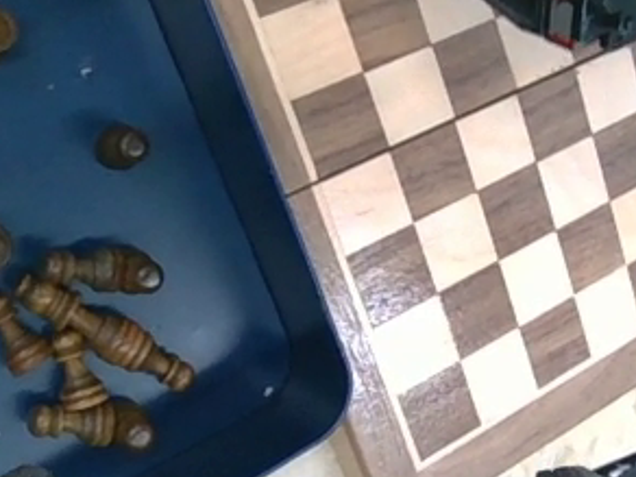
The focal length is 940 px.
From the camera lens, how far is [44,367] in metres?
0.321

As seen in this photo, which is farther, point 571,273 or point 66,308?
point 571,273

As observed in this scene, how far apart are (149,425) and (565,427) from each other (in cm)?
18.0

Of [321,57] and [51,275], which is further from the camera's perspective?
[321,57]

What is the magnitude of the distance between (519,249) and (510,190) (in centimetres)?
2.4

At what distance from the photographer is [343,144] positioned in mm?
340

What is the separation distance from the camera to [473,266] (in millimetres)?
367

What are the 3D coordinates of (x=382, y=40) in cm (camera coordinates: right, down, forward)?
(2.4, -7.0, 34.4)

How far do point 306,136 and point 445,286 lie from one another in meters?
0.081

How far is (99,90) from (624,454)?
0.969ft

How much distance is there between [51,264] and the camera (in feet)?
1.001

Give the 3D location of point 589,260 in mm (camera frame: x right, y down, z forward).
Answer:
(115, 10, 392)

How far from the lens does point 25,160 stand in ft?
1.039

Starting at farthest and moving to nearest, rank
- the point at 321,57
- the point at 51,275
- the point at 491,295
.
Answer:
1. the point at 491,295
2. the point at 321,57
3. the point at 51,275

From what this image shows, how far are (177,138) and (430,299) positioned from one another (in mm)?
112

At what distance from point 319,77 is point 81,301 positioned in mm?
112

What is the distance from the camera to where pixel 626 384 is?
0.406 m

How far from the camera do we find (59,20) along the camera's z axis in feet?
1.047

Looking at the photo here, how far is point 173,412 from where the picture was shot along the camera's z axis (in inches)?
13.42

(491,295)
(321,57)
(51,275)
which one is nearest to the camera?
(51,275)

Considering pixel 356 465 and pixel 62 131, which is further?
pixel 356 465

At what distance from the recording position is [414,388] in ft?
1.179

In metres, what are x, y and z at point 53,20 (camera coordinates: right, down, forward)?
(-0.086, -0.071, 0.318)
